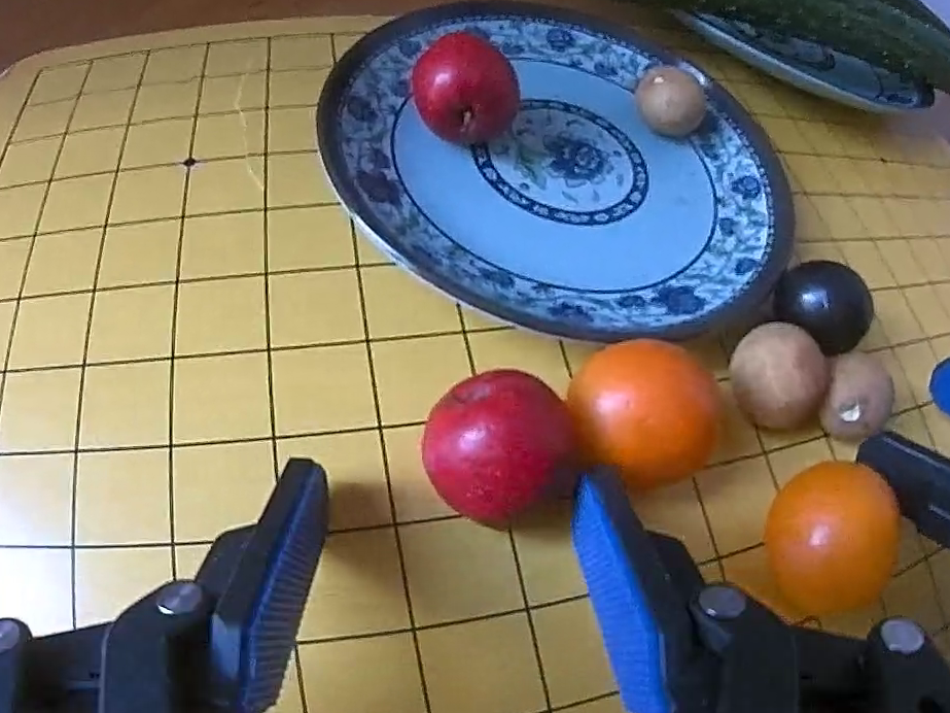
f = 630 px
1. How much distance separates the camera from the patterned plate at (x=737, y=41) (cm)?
21.4 centimeters.
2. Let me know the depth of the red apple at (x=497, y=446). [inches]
I'd say 4.3 inches.
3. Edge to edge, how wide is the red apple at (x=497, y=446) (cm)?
About 2.8 centimeters, judging by the image.
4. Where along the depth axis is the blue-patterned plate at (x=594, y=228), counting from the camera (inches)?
It's roughly 6.8 inches from the lens.
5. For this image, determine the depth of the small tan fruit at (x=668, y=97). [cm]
Around 18.8 centimeters.
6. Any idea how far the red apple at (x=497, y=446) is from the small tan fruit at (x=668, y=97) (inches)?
That's roughly 5.4 inches.
